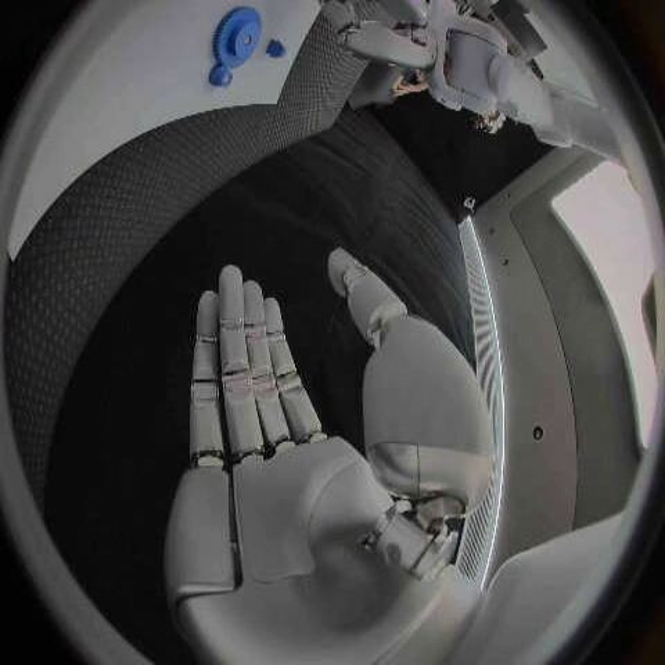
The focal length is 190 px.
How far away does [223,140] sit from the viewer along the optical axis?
7.72 inches

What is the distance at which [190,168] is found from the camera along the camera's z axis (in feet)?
0.568

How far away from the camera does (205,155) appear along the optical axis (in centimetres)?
18.4

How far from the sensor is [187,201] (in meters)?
0.207

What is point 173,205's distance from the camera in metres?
0.185

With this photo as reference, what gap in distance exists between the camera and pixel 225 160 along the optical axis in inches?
9.02

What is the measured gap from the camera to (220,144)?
0.197 meters

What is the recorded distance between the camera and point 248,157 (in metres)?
0.282
